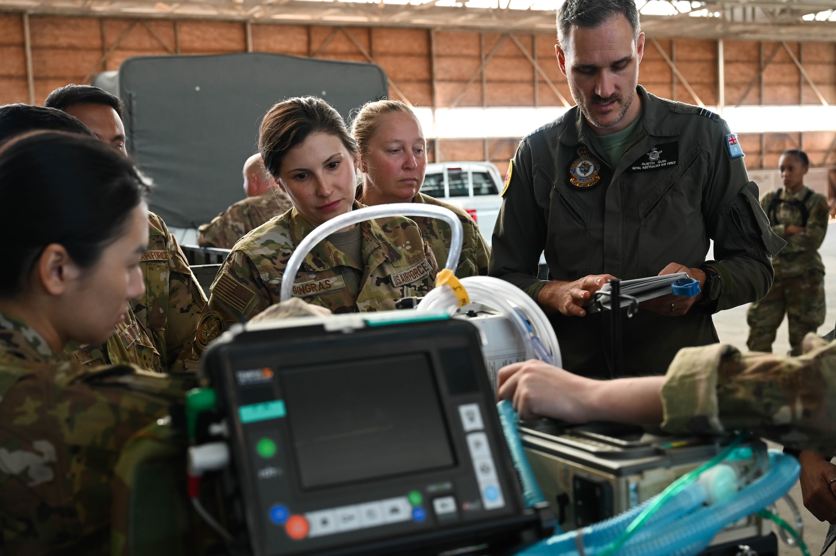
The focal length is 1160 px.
What's the end-to-end length of the medical monitor device?
Answer: 33 cm
The clear plastic tubing at x=368, y=216 vs the medical monitor device, which is nearer the lens?
Answer: The medical monitor device
